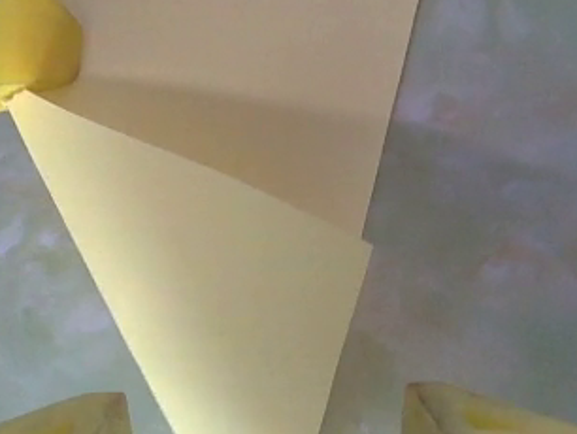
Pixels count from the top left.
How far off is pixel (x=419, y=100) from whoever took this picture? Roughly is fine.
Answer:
0.19 meters
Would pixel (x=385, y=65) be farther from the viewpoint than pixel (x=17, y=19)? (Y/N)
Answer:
Y
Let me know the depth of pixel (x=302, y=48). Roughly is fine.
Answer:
0.20 meters
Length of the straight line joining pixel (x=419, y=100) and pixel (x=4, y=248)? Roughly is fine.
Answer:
0.13 meters
